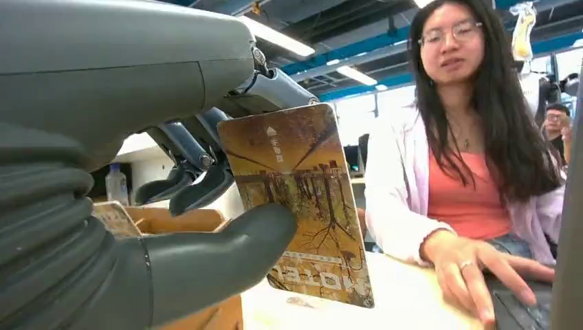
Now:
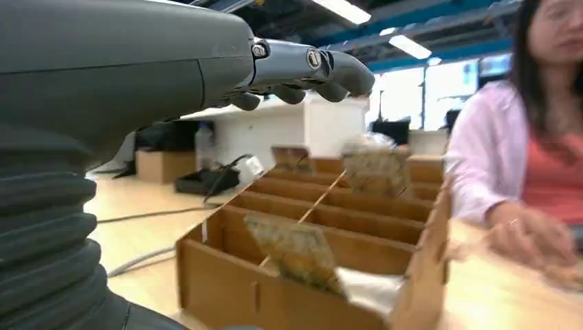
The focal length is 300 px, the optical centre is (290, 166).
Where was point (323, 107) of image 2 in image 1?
hidden
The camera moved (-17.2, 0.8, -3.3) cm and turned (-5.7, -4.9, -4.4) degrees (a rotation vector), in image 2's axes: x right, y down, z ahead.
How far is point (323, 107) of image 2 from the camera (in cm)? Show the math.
Match in image 1: hidden, so can't triangulate
Depth ~ 59.7 cm
